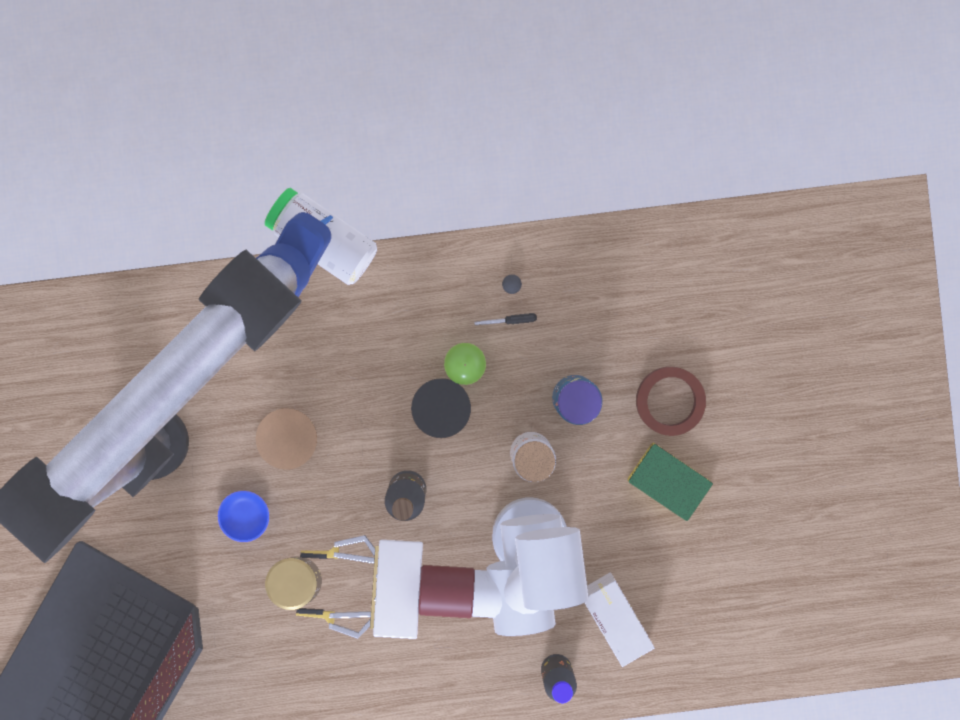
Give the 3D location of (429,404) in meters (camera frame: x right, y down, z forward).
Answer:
(-0.079, 0.070, 2.527)

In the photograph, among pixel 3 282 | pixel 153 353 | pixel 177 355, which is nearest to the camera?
pixel 177 355

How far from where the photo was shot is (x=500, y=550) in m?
2.51

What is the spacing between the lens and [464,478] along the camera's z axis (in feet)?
8.32

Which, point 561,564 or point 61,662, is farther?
point 61,662

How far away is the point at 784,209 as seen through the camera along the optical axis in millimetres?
2524

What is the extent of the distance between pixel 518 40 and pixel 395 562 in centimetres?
145.4

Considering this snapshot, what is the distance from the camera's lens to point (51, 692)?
2532 millimetres

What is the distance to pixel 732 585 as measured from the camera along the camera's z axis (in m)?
2.55

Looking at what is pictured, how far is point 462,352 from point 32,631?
80.6cm

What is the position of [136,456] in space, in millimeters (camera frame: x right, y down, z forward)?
(-482, 135, 2261)

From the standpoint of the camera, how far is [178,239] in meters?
3.44

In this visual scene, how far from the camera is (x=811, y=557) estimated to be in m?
2.55

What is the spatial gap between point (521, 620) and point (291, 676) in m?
0.43

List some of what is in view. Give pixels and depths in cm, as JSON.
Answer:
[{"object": "jar", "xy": [532, 457], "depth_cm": 239.6}, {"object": "coaster", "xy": [441, 408], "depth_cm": 252.7}]

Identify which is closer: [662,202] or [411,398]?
[411,398]

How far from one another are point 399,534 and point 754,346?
63.2 centimetres

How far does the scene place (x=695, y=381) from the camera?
8.238 feet
